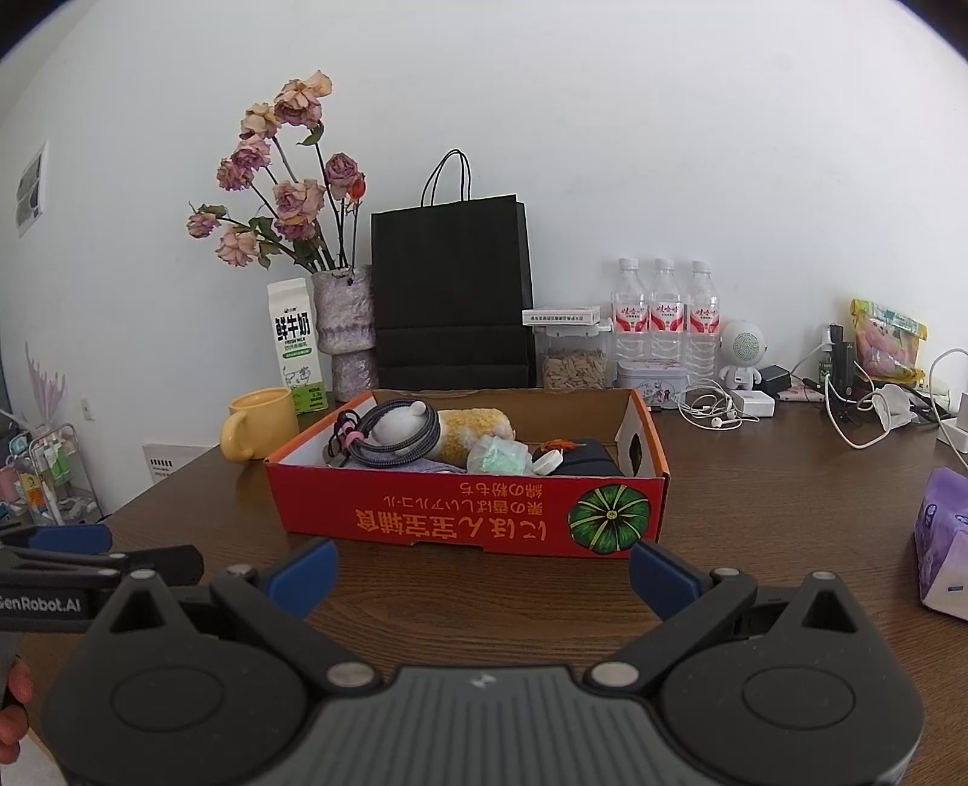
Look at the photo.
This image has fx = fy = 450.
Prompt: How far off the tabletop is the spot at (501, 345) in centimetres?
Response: 9.2 centimetres

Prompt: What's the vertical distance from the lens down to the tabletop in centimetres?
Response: 21.0 centimetres

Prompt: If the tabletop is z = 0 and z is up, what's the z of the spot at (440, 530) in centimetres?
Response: 2.2 centimetres

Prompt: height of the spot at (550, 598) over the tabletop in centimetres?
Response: 0.0 centimetres

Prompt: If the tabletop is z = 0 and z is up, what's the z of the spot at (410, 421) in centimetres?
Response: 7.9 centimetres

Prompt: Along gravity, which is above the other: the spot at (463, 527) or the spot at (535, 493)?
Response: the spot at (535, 493)

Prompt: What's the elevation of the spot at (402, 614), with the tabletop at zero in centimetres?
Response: 0.0 centimetres

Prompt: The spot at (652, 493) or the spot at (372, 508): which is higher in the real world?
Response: the spot at (652, 493)

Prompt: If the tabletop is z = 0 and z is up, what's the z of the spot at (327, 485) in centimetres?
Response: 5.6 centimetres

